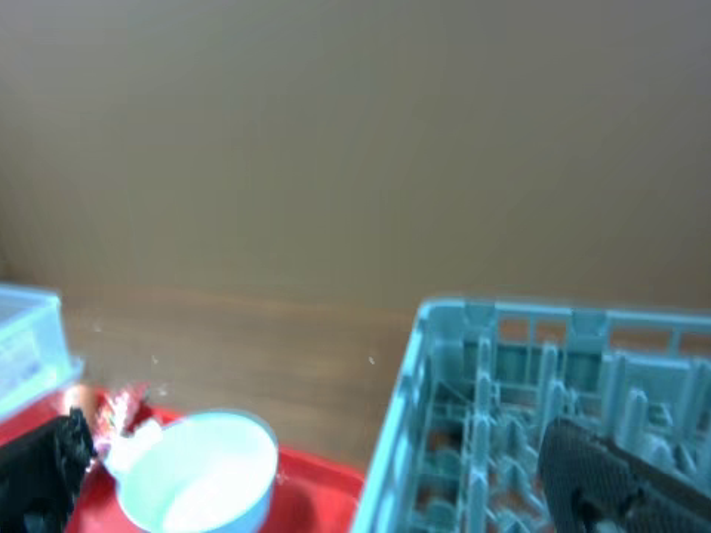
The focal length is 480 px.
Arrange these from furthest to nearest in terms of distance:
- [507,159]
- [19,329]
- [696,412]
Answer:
[507,159] → [19,329] → [696,412]

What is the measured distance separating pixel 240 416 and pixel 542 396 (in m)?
0.291

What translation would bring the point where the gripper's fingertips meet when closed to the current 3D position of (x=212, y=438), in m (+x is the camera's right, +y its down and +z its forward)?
(-0.115, 0.115, 0.311)

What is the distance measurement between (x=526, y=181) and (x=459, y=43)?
0.174 meters

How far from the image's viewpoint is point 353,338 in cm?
62.6

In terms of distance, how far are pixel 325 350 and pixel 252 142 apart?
0.993ft

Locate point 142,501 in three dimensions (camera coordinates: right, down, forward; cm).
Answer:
(-16.3, 18.0, 35.4)

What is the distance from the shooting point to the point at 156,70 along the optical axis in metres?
0.661

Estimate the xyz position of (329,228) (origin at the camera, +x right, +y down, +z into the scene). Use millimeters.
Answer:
(-38, -53, 675)

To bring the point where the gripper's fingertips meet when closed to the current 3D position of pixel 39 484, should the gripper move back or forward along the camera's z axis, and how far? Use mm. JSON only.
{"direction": "back", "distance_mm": 19}

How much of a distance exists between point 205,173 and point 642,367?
58.7cm

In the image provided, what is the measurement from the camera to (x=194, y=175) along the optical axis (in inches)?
27.81

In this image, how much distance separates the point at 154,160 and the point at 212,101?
0.144 m

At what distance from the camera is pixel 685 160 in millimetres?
527

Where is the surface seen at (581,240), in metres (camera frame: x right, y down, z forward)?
(0.262, -0.030, 0.585)

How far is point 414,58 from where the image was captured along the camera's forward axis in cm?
56.2

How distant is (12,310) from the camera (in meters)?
0.578

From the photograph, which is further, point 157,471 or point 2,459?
point 157,471

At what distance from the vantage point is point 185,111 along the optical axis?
0.672m

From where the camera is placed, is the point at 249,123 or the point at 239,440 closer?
the point at 239,440

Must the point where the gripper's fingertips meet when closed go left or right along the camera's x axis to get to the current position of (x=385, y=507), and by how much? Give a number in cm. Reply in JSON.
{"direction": "right", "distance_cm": 2.7}

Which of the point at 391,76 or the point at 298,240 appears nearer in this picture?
the point at 391,76

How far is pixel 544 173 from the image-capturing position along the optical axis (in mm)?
570

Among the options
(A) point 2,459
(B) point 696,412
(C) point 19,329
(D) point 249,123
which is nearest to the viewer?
(A) point 2,459

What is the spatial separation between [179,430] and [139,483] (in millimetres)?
51

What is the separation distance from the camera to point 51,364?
1.745 ft

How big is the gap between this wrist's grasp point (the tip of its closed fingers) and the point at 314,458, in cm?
34.1
